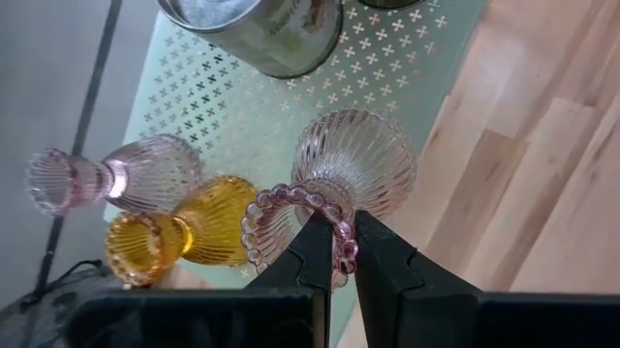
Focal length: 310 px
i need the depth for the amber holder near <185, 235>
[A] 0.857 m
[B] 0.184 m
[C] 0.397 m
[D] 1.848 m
[B]
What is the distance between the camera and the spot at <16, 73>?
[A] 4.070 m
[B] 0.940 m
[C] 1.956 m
[C]
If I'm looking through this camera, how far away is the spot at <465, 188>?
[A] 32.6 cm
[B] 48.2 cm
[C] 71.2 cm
[A]
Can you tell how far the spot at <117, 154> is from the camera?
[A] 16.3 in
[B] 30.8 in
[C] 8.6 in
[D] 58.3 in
[C]
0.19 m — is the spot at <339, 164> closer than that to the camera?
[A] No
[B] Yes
[B]
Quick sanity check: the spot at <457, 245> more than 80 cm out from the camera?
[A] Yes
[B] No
[B]
